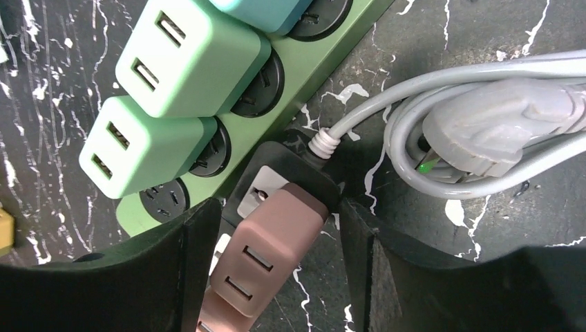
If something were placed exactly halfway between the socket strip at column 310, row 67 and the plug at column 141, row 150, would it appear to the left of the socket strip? Yes
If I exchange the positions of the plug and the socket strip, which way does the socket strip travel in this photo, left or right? Left
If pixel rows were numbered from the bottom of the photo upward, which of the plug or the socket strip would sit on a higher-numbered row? The socket strip
